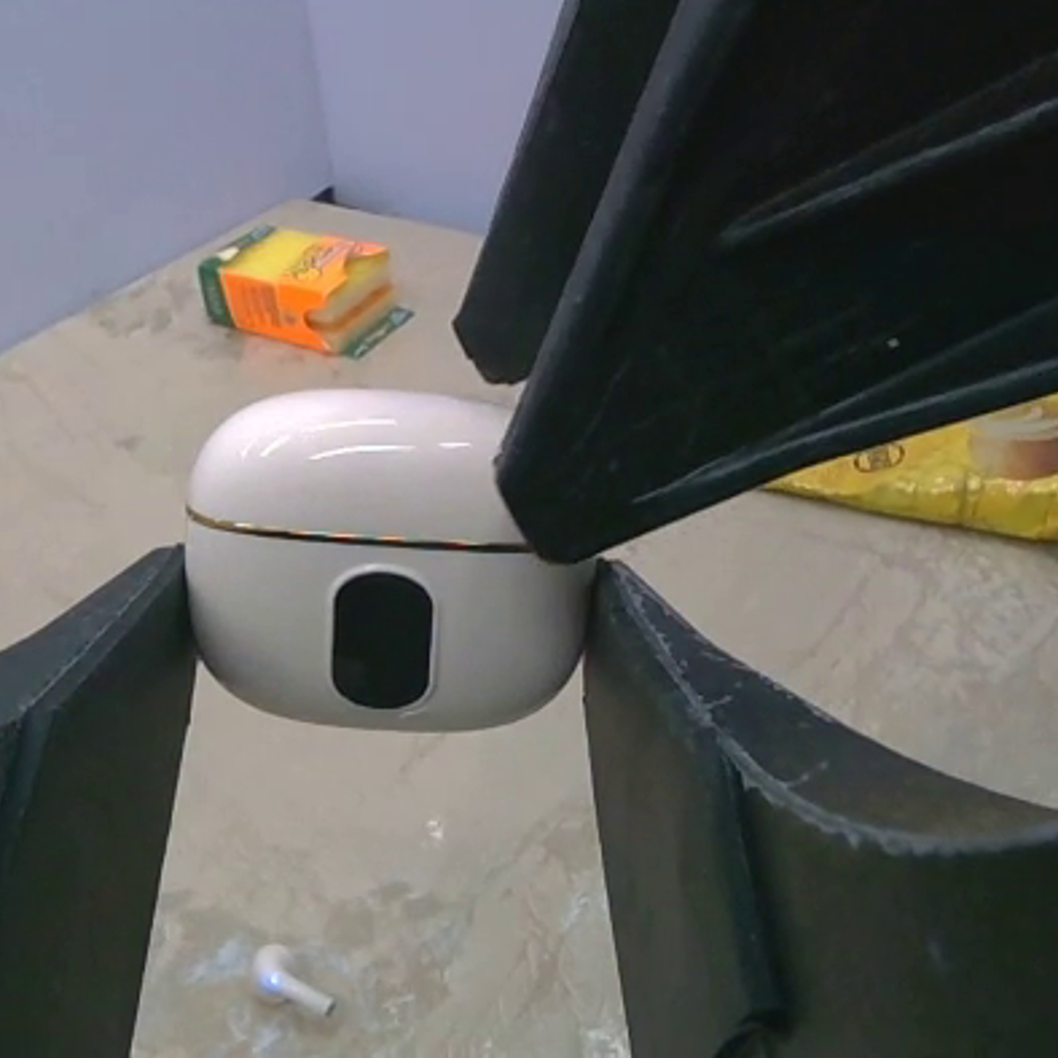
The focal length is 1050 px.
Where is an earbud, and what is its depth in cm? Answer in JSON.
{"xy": [272, 970], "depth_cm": 33.2}
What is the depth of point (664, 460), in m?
0.103
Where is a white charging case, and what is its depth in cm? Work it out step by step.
Pixel: (366, 581)
Opposite edges: (389, 393), (389, 729)
Size in pixels = 729 − 393 = 336 px
True size ≈ 4.2 cm
Distance from the camera = focal length × true size / size in pixels = 1050 × 4.2 / 336 = 13.1 cm
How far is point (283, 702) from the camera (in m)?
0.133
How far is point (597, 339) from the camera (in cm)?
9.8
